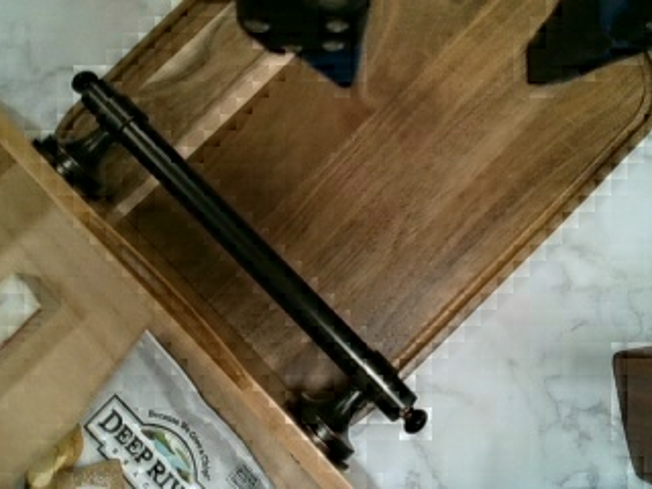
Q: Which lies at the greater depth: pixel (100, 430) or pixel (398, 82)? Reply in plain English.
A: pixel (398, 82)
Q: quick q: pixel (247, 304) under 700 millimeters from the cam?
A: yes
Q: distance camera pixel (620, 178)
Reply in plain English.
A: About 459 millimeters from the camera.
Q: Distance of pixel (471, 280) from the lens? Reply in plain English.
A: 443 millimeters, roughly.
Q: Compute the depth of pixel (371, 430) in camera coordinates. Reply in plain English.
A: Estimated at 447 millimeters.
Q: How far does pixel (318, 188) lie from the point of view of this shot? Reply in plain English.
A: Roughly 454 millimeters.
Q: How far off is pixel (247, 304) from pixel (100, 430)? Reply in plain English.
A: Estimated: 123 millimeters.
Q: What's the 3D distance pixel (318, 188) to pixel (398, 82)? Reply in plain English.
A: Around 98 millimeters.
